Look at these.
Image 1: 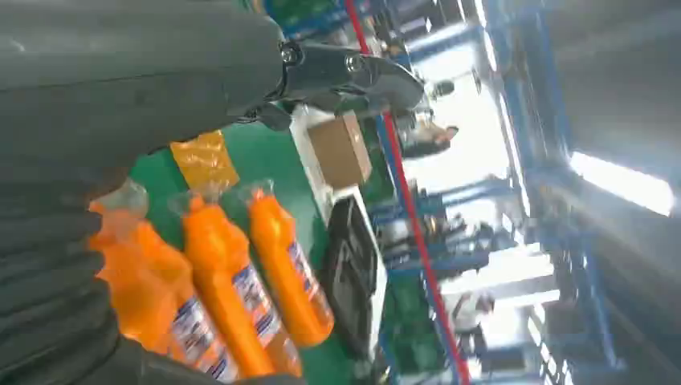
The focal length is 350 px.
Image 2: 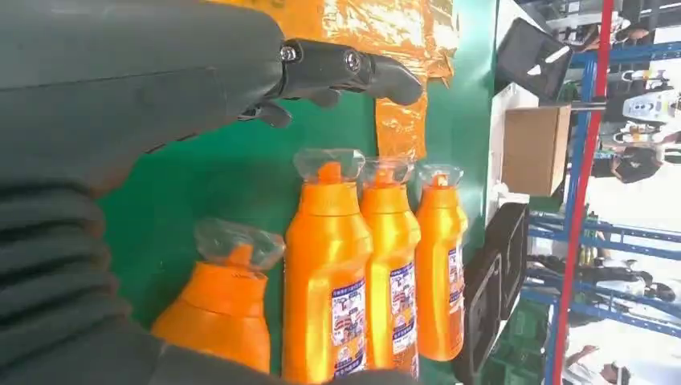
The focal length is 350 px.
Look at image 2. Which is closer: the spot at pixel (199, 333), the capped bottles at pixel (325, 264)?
The spot at pixel (199, 333)
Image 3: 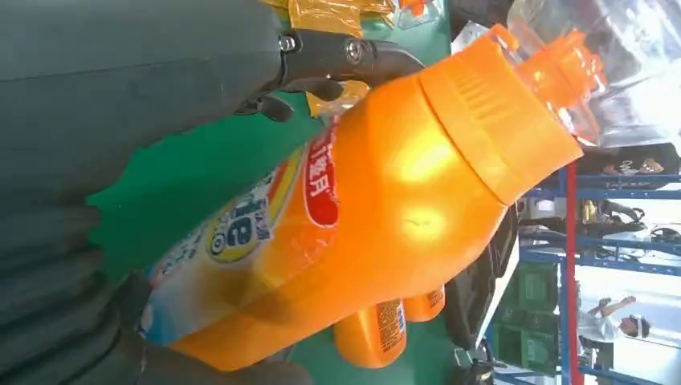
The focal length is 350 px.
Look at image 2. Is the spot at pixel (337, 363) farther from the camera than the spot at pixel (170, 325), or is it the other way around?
The spot at pixel (337, 363)
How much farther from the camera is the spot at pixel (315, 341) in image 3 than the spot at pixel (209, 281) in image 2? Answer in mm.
178 millimeters
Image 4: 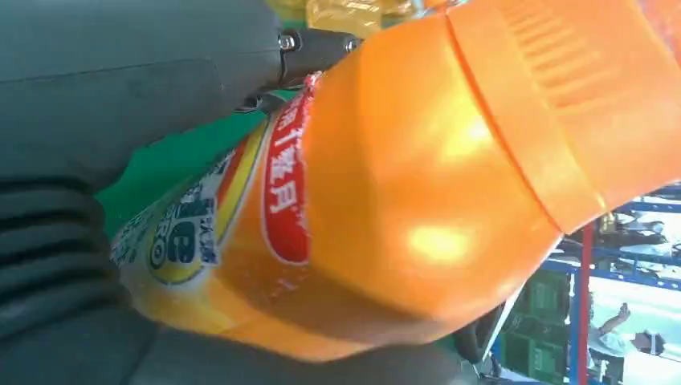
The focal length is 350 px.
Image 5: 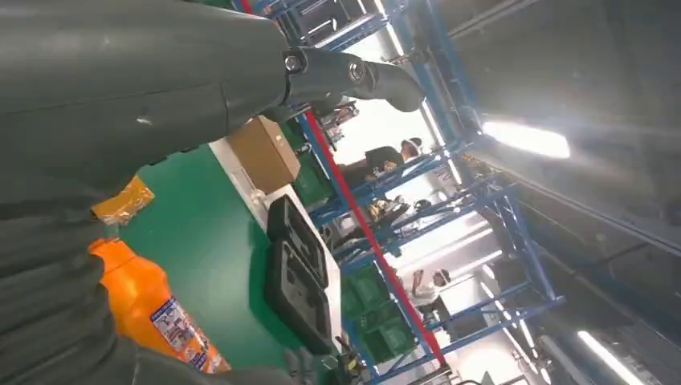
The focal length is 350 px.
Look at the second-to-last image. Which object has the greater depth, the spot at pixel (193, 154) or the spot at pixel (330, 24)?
The spot at pixel (330, 24)
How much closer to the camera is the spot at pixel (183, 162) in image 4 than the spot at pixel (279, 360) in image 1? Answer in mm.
143 millimeters
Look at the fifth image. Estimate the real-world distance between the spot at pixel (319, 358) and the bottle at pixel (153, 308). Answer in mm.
619 millimeters
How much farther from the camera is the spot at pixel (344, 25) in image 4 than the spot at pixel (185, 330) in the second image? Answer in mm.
183 millimeters
